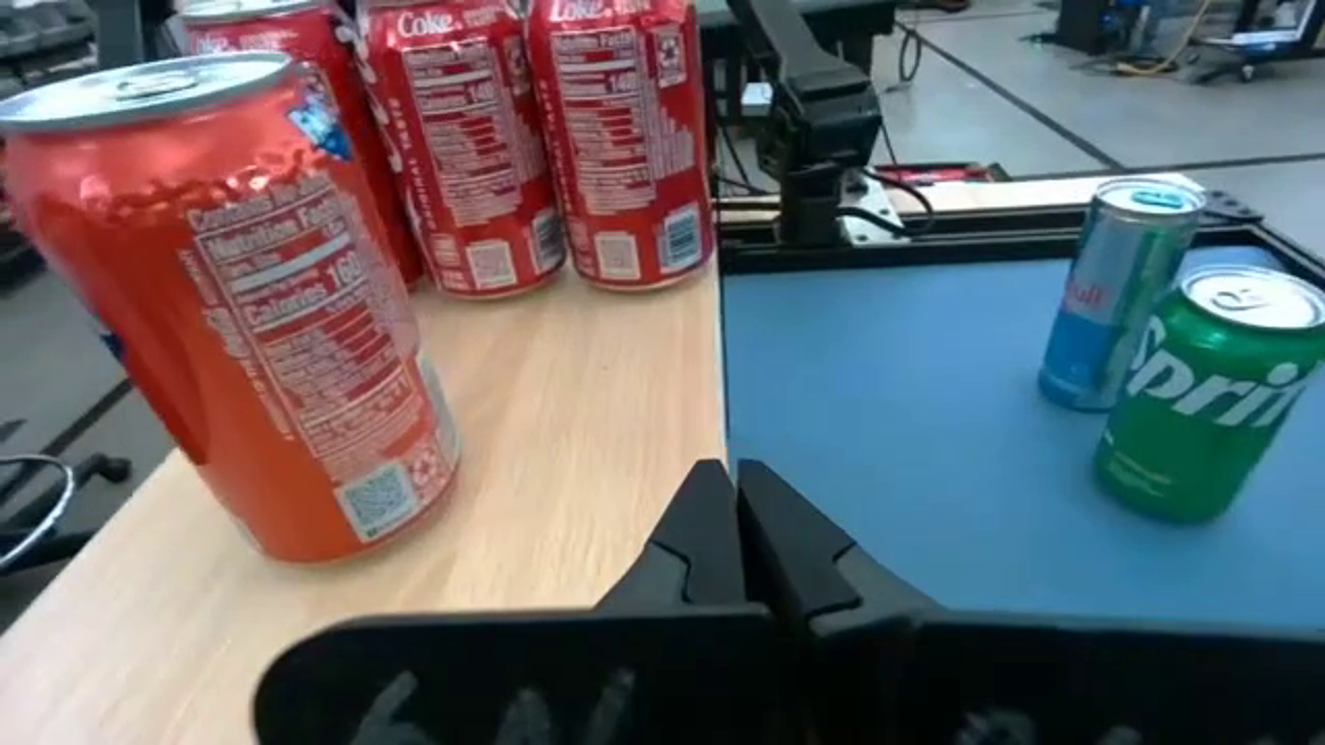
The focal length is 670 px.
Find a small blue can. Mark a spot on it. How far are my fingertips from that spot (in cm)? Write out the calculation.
Where the fingertips would meet: pixel (734, 493), depth ≈ 10.9 cm
Small blue can: pixel (1143, 216), depth ≈ 35.2 cm
Forward = object depth - fingertip depth = 35.2 - 10.9 = 24.3 cm
Right of the fingertips ≈ 24.1 cm
Down from the fingertips ≈ -10.4 cm
Straight-line distance = √(forward² + right² + down²) = √(24.3² + 24.1² + (-10.4)²) = 35.8 cm
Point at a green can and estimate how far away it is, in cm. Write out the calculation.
Location: (1230, 352)
Edges: (1133, 505), (1276, 273)
Size in the image = √((1276 - 1133)² + (505 - 273)²) = 273 px
Physical size ≈ 12.9 cm
Depth = focal length × physical size / size in the image = 670 × 12.9 / 273 = 31.7 cm
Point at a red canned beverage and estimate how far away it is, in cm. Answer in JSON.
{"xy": [191, 187], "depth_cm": 12.3}
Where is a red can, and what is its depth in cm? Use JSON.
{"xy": [613, 48], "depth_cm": 22.8}
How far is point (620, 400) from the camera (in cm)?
23.6
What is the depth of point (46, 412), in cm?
207.3
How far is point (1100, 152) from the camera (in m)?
3.002
